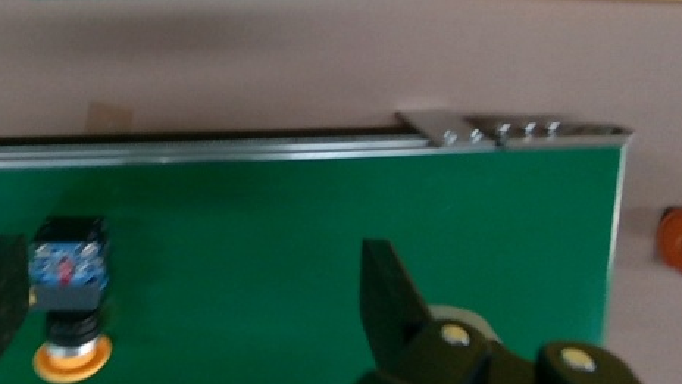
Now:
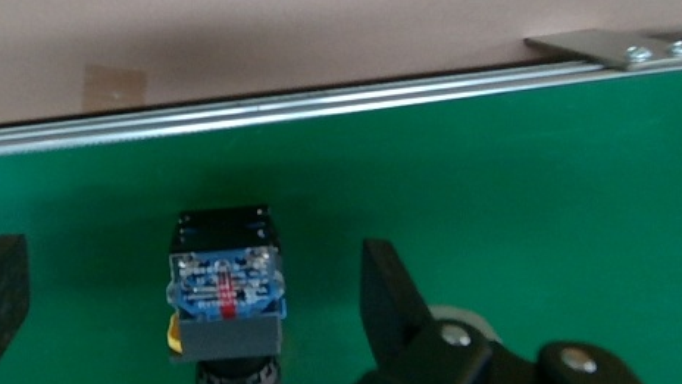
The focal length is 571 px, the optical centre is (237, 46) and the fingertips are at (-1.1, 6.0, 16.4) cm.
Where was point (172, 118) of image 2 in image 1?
[147, 150]
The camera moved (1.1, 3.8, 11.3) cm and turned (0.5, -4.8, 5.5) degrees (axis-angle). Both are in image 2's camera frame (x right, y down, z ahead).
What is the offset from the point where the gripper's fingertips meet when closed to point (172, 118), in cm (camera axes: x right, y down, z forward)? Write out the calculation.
Match in image 1: (147, 150)
Lens distortion: small
With the camera's turn undone = (147, 150) rotated by (-0.5, 4.8, -5.5) degrees = (206, 160)
Shift in y = 160 - 118 = 42 px
Pixels from centre = 160 - 46 = 114 px
Depth = (focal length × move down - pixels from centre × move ahead) / shift = (571 × 3.8 - 114 × 11.3) / 42 = (2169.8 - 1288.2) / 42 = 881.6 / 42 = 21.0 cm
Right of the camera = (x - centre x) × depth / focal length = (172 - 237) × 21.0 / 571 = -2.4 cm
Down from the camera = (y - centre y) × depth / focal length = (118 - 46) × 21.0 / 571 = 2.6 cm
From the fingertips = (right, down, depth) - fingertips = (-2.4, 2.6, 21.0) - (-1.1, 6.0, 16.4) = (-1.3, -3.4, 4.6) cm
Between the fingers? no
